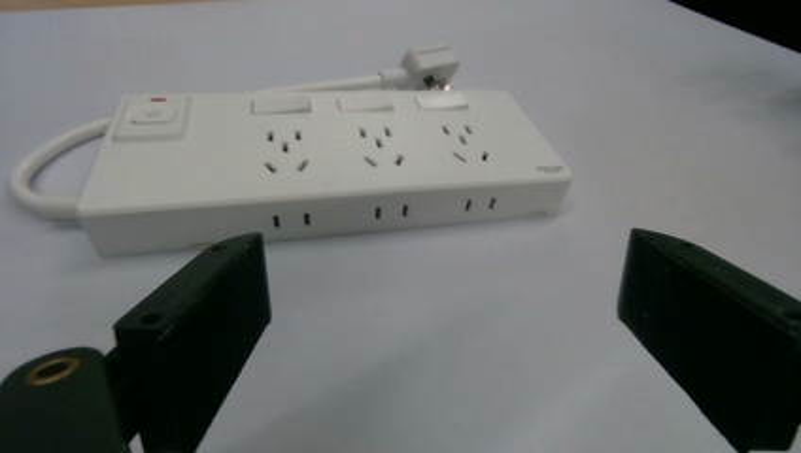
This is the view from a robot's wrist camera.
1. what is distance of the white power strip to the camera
18.1 cm.
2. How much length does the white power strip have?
21.0 cm.
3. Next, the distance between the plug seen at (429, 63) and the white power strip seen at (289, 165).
12.4 cm.
